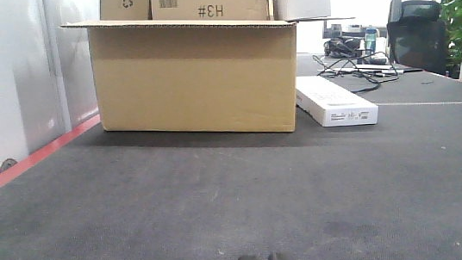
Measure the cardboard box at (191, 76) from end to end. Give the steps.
Actual span ~ 44.4 cm
Opposite edges: (94, 76), (295, 76)
Span in the image = 295 - 94 = 201 px
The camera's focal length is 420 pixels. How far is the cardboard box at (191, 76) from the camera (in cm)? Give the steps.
Depth = focal length * actual span / span in the image = 420 * 44.4 / 201 = 92.8 cm
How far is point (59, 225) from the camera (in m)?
0.56
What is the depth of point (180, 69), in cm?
93.6
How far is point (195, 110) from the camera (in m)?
0.98
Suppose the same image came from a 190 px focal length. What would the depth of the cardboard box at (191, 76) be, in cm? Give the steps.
Depth = focal length * actual span / span in the image = 190 * 44.4 / 201 = 42.0 cm
